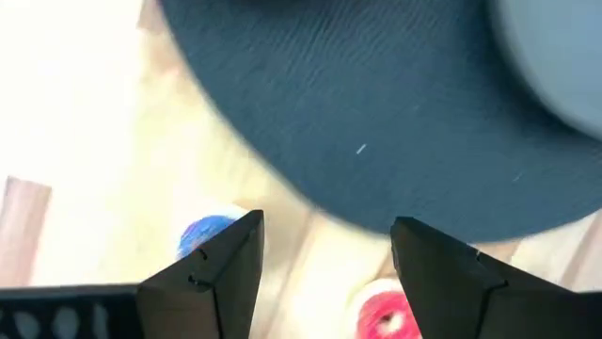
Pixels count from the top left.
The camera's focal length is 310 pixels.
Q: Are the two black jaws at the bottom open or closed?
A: Open, spread apart
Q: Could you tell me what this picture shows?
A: A black gripper reaches over a wooden surface with a dark round mat, part of a pale round object, a red ring-shaped item and a blue round item.
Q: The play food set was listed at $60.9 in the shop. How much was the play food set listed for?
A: It was listed at $60.9.
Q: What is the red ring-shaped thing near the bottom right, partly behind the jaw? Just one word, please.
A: Donut
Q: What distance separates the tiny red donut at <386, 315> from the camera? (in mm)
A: That's 189 mm.
